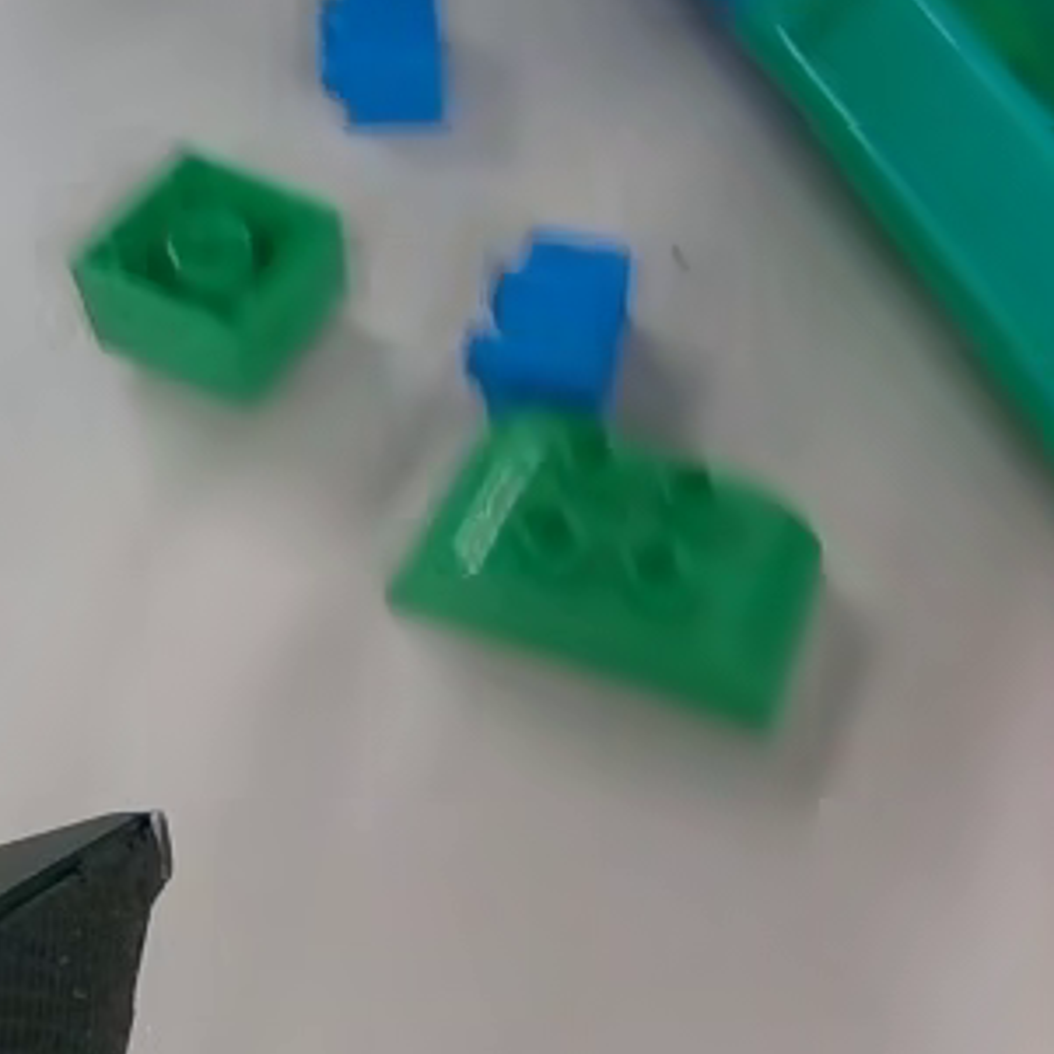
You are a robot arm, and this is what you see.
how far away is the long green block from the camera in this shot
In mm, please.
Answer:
200mm.
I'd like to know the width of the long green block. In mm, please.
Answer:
Just about 33mm.
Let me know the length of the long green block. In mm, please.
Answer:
Best guess, 59mm.
